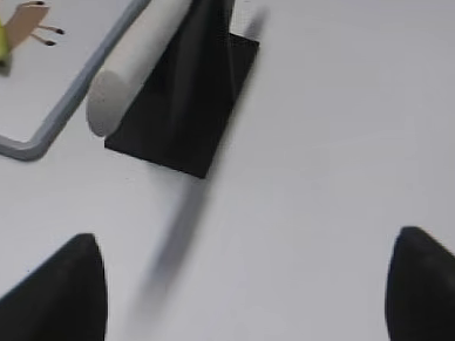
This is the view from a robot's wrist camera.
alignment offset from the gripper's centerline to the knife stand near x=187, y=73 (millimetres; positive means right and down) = (-37, 32)
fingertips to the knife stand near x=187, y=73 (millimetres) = 267
